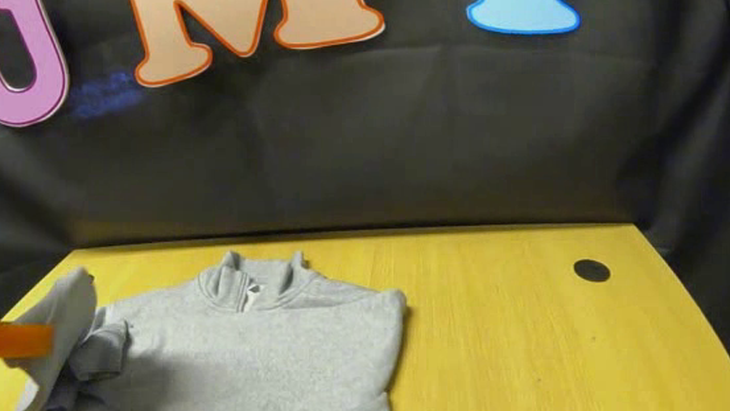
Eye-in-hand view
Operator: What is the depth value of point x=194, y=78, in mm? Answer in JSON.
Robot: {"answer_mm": 578}
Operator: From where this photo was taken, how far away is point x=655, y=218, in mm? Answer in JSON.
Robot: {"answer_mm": 645}
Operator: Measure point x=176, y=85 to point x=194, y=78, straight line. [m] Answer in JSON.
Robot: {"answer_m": 0.032}
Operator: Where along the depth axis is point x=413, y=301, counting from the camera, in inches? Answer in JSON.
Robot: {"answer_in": 19.8}
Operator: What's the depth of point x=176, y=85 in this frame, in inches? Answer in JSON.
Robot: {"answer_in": 22.8}
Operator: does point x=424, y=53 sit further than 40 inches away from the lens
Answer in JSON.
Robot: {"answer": false}
